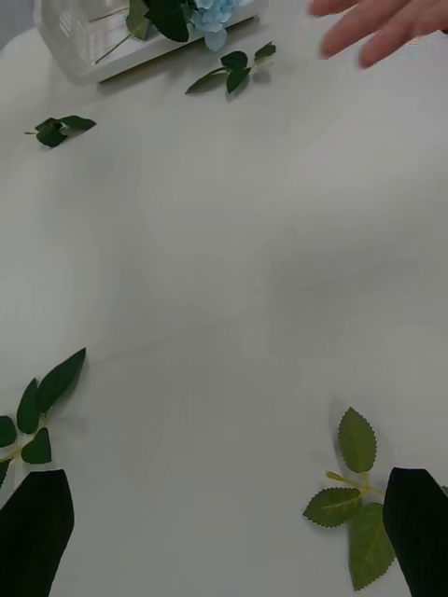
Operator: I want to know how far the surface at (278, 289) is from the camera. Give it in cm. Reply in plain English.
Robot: The surface at (278, 289) is at a depth of 37 cm.
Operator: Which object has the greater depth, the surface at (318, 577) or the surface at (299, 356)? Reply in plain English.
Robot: Of the surface at (318, 577) and the surface at (299, 356), the more remote from the camera is the surface at (299, 356).
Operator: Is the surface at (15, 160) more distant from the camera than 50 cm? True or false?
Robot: True
